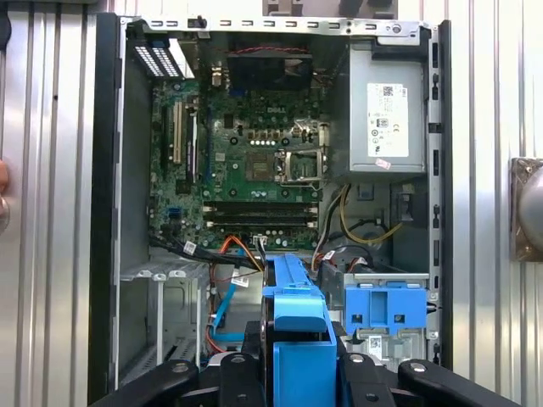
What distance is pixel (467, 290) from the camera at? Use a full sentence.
Relative to the camera, pixel (467, 290) sits at a depth of 51.0 cm.
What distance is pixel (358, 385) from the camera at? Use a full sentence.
Relative to the camera, pixel (358, 385) sits at a depth of 9.5 cm.
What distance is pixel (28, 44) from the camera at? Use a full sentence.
Relative to the camera, pixel (28, 44) sits at a depth of 50.8 cm.
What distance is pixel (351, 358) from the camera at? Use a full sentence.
Relative to the camera, pixel (351, 358) sits at a depth of 11.3 cm.
